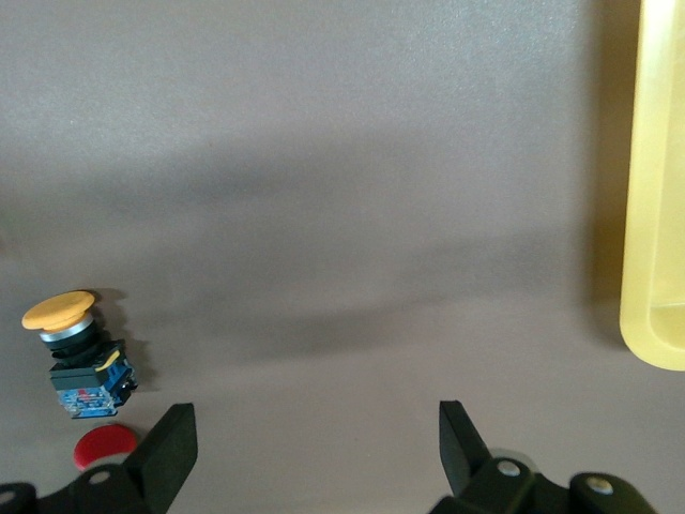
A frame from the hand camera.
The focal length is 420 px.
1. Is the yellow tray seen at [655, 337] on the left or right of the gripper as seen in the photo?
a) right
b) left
a
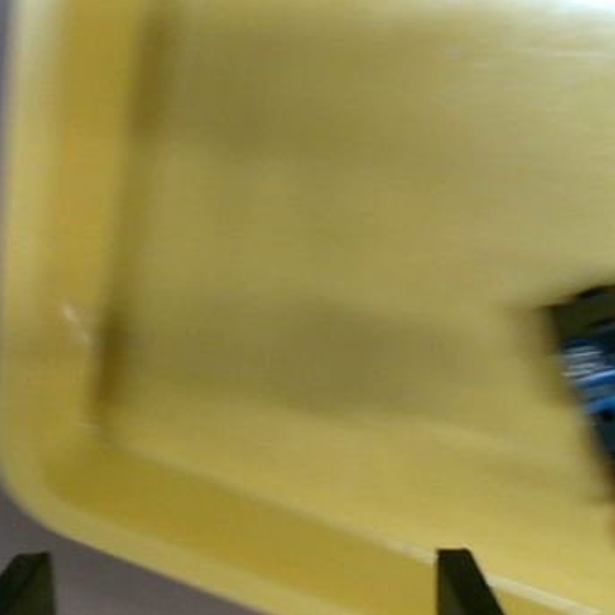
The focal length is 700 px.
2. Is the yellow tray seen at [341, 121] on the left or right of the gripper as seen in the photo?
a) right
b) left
a
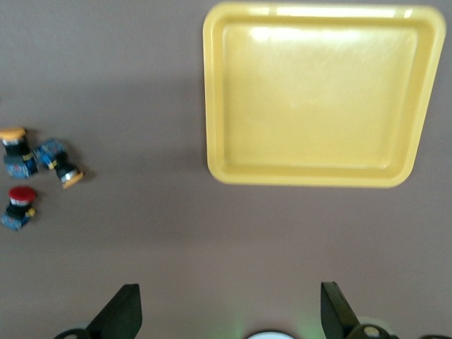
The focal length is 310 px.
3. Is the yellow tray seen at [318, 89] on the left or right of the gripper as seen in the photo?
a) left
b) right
b
